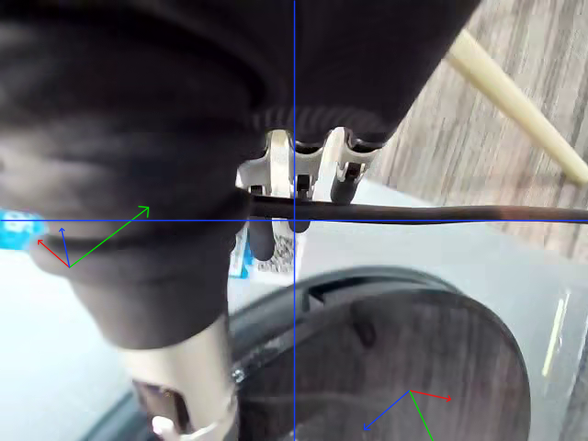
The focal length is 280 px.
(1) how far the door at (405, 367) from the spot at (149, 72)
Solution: around 0.194 m
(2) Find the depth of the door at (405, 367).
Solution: around 0.171 m
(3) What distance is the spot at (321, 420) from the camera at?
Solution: around 0.147 m
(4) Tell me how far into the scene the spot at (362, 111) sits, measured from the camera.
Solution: around 0.062 m
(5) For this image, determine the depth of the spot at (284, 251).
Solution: around 0.149 m
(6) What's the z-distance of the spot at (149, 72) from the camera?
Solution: around 0.034 m
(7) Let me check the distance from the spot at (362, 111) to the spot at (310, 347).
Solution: around 0.118 m
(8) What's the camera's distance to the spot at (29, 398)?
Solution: around 0.103 m
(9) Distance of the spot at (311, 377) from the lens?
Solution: around 0.143 m
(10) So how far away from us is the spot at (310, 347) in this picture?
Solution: around 0.142 m
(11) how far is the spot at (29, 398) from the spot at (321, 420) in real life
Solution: around 0.131 m
